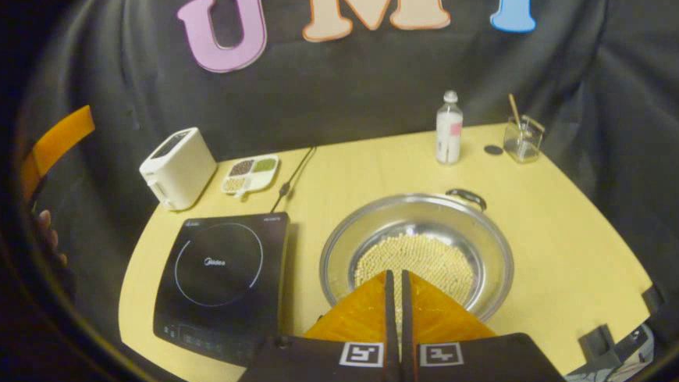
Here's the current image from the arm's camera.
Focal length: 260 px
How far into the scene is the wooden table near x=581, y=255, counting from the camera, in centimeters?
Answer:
28.4
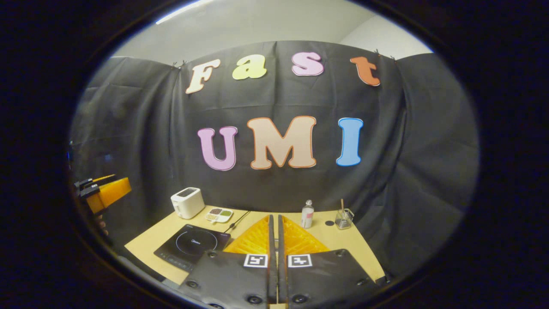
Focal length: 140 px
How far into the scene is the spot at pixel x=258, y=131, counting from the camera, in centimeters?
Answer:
75.0
